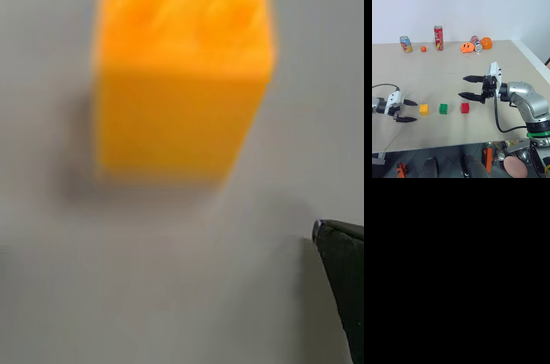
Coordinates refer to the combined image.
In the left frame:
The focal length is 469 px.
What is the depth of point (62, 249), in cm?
10.8
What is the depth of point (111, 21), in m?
0.09
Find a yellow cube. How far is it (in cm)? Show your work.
Pixel: (184, 56)
Endpoints: (95, 57), (274, 57)
Span in pixels = 274 - 95 = 179 px
Real span ≈ 3.4 cm
Depth = focal length · real span / span in pixels = 469 · 3.4 / 179 = 8.9 cm
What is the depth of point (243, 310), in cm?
10.3
